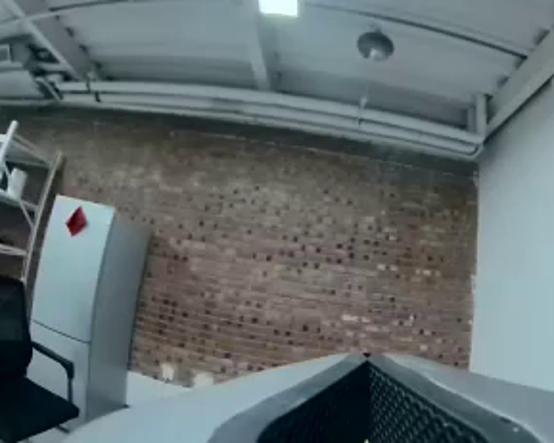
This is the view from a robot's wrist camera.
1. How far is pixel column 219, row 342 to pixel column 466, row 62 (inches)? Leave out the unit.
103
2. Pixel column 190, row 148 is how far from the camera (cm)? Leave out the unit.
240
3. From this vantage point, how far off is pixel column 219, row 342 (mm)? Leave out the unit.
2059
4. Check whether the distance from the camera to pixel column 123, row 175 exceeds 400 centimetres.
no
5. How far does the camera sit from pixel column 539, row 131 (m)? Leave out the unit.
1.26
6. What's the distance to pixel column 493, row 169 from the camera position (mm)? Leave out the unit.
1796
